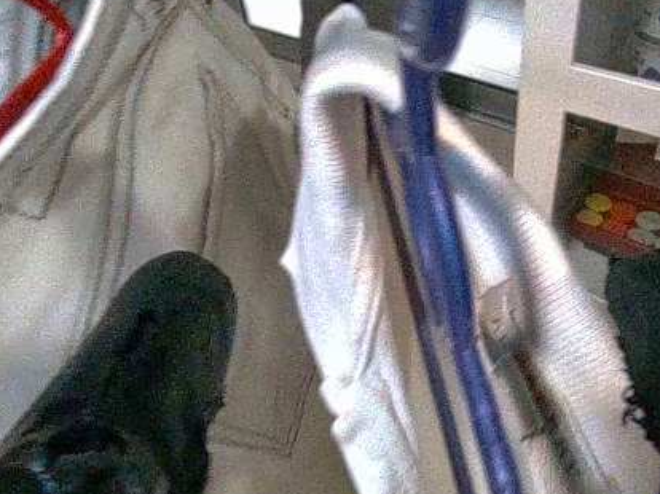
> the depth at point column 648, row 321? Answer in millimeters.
It's about 88 millimeters away.
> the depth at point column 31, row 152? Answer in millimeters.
It's about 166 millimeters away.
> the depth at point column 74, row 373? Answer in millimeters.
It's about 71 millimeters away.
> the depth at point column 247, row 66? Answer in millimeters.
It's about 245 millimeters away.
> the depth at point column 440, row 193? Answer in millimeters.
It's about 97 millimeters away.
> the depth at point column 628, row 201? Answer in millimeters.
It's about 949 millimeters away.
